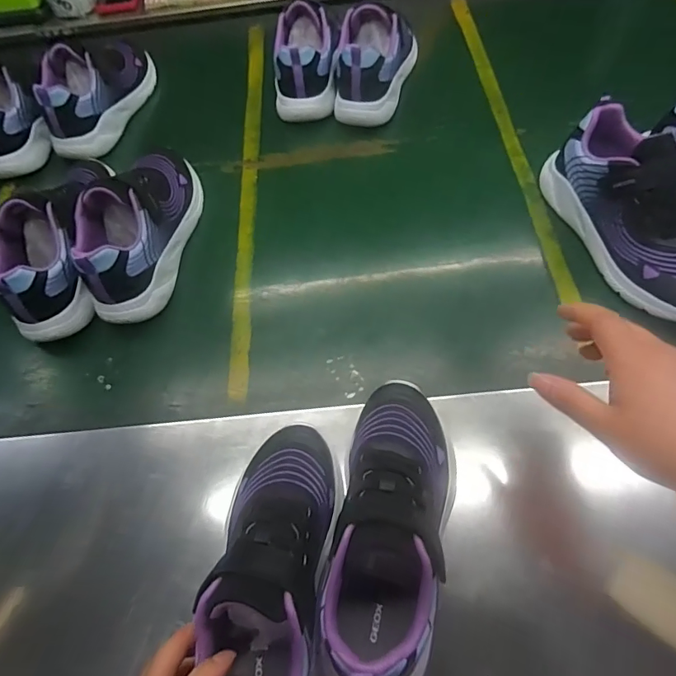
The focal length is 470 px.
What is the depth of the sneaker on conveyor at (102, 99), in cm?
67.7
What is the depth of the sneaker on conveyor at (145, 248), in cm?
54.1
